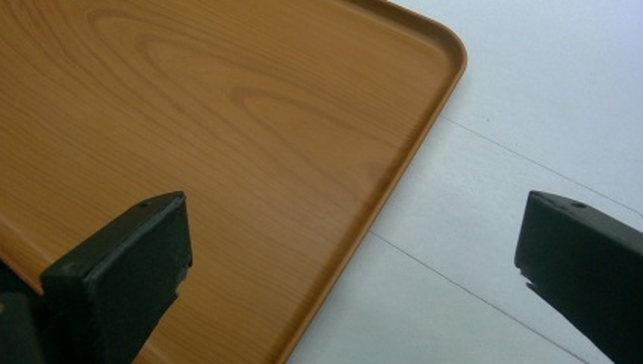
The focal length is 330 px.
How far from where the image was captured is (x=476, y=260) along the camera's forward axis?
180 mm

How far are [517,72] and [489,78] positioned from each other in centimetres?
2.4

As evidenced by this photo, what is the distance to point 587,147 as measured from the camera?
0.213 metres

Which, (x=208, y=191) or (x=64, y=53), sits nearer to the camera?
(x=208, y=191)

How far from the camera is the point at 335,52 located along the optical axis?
23.9 centimetres

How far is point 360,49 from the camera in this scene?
0.241 meters

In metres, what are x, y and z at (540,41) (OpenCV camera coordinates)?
(0.170, -0.108, 0.253)

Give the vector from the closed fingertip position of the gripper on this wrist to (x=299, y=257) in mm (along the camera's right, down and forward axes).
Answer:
(-20, 34, 65)

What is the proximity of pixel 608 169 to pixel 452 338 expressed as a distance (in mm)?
151

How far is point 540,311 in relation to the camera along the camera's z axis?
17.0 centimetres

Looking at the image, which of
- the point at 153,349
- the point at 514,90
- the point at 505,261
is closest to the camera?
the point at 153,349

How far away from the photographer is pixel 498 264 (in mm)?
179

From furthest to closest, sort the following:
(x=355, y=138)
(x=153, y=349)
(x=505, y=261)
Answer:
1. (x=355, y=138)
2. (x=505, y=261)
3. (x=153, y=349)

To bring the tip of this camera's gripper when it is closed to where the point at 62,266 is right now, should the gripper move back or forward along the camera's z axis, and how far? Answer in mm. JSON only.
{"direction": "back", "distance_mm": 57}

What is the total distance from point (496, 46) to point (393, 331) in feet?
0.721

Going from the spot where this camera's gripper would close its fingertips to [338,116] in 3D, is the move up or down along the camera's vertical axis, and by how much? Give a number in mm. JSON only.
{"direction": "up", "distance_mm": 49}

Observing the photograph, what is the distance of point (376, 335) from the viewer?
0.163 meters

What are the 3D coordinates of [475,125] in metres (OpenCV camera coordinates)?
(0.102, -0.037, 0.218)

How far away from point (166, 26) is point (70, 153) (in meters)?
0.116

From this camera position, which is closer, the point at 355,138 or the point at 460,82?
the point at 355,138

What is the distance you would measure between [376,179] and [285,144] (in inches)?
2.36

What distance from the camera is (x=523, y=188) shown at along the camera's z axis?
0.199 m

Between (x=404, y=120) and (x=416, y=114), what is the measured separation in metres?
0.010

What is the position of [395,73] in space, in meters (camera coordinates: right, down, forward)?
(0.052, -0.076, 0.232)

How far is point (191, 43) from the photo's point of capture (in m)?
0.240

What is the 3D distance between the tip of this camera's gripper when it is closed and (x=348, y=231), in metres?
0.076

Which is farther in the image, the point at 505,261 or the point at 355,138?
the point at 355,138
